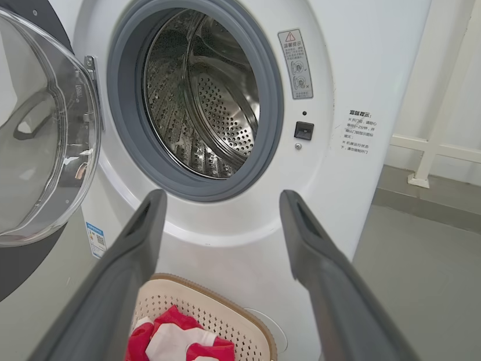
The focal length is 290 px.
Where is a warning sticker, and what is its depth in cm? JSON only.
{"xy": [290, 38], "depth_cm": 32.2}
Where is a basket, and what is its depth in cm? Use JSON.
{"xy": [223, 318], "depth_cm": 49.0}
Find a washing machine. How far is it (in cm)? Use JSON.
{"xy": [194, 74], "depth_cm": 74.8}
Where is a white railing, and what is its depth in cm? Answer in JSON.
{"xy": [429, 145], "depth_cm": 92.3}
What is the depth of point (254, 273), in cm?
44.9
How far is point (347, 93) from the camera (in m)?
0.296
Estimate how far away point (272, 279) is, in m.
0.433
